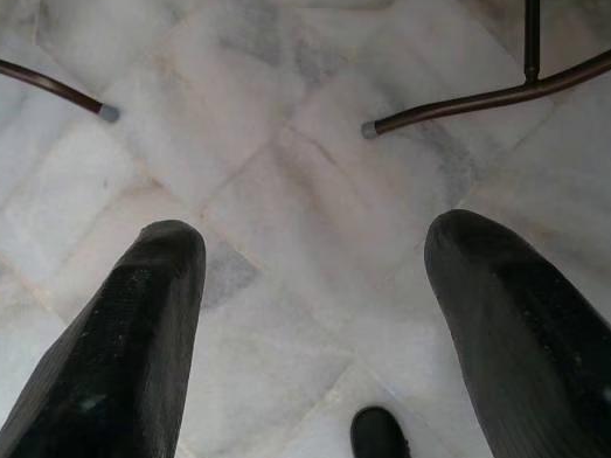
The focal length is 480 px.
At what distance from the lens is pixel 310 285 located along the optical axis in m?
0.689

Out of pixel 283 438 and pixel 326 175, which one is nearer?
pixel 283 438

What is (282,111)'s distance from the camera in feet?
2.500

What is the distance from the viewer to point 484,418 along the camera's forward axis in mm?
87

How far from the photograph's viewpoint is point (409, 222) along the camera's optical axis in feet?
2.322

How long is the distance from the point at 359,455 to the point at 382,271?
0.797ft

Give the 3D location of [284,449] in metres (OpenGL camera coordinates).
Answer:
(-0.029, -0.294, -0.641)

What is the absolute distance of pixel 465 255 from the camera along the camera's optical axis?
90mm

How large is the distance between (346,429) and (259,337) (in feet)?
0.551

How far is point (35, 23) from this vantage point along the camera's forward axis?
0.826 metres

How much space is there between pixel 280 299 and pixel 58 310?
0.330 meters

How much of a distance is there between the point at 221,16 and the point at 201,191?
32.8 cm

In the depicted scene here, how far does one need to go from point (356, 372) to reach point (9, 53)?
80.1 cm

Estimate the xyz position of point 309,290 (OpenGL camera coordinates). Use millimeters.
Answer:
(4, -88, -688)

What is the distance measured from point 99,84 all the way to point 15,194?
8.98 inches

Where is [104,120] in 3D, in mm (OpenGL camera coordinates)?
(-334, 179, -769)

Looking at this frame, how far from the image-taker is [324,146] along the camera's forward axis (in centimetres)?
74.3

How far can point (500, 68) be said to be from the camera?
792 mm

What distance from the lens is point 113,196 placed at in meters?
0.731

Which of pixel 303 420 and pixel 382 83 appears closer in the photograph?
pixel 303 420
